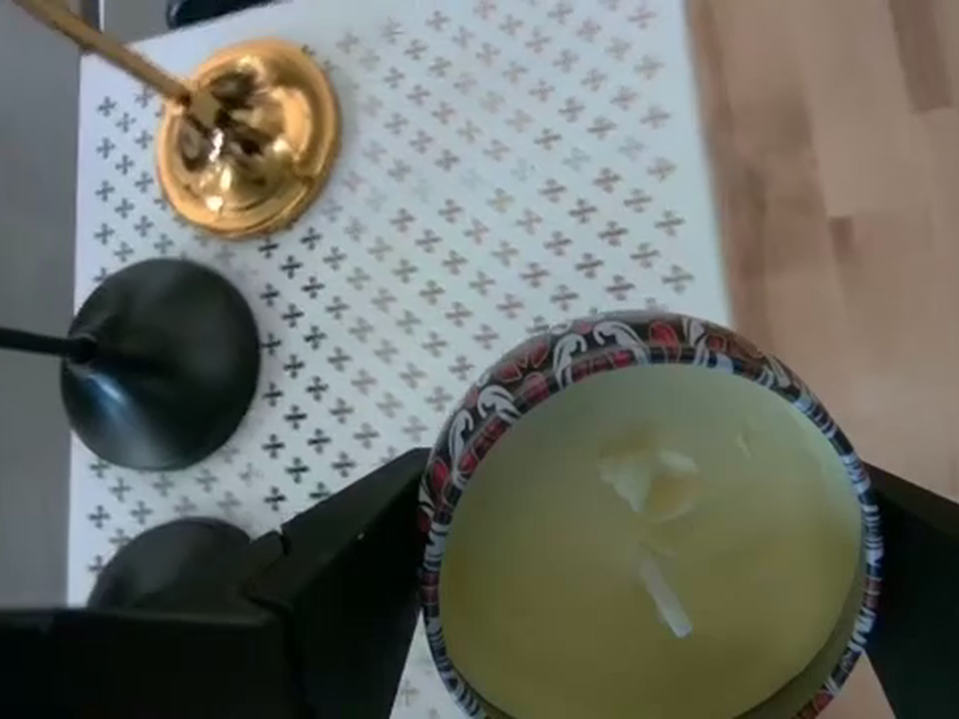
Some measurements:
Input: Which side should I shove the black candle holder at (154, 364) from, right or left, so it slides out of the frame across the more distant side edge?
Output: left
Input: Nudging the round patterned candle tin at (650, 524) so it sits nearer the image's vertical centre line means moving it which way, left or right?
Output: left
